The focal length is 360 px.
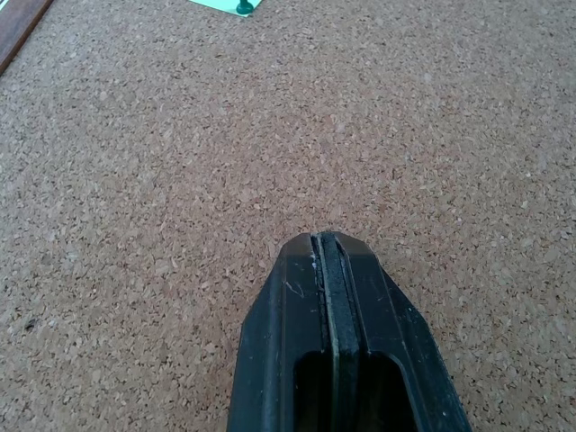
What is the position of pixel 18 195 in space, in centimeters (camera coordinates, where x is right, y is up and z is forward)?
(-8.9, 0.7, 11.7)

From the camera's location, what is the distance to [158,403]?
0.290 ft

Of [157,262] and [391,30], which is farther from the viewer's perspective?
[391,30]

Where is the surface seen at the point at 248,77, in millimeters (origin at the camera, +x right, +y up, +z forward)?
(-15, 55, 139)

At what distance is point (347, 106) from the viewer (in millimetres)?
132

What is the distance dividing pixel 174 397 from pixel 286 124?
93 millimetres

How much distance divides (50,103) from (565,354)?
188mm

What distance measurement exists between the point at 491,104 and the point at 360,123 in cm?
5.1

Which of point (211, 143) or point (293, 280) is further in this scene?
point (211, 143)

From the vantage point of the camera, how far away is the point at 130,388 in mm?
90

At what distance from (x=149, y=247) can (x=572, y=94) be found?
0.162 meters

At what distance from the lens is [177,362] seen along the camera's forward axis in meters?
0.093

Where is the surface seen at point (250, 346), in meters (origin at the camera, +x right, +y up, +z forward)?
(-0.007, -0.024, 0.065)

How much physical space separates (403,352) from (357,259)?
2.4 cm

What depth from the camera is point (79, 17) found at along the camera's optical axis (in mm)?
159

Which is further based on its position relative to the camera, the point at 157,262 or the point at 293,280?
the point at 157,262

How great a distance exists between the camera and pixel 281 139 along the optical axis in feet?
0.412

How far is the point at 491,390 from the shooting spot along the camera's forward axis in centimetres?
8.9

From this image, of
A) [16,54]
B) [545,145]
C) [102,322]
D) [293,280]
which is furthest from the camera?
[16,54]

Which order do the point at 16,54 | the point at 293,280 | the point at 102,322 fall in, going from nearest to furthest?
the point at 293,280, the point at 102,322, the point at 16,54

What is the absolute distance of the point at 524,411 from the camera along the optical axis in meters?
0.086

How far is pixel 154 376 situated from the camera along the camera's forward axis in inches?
3.60

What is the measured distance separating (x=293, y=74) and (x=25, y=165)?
103 mm
